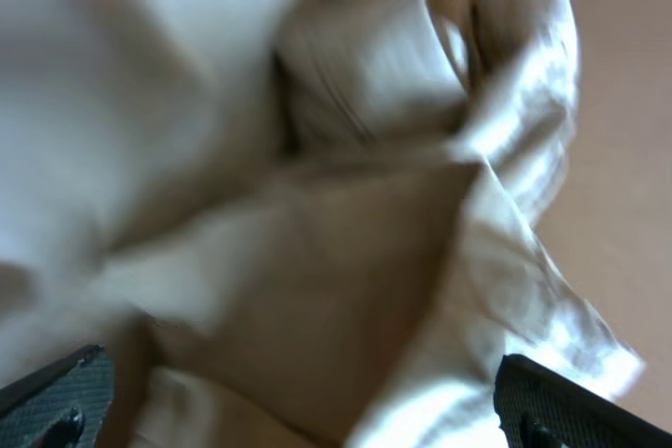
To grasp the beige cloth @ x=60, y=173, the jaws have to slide left.
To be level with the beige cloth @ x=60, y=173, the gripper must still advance 3 centimeters.
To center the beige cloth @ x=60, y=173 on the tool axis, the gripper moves 6 centimeters left and 4 centimeters up.
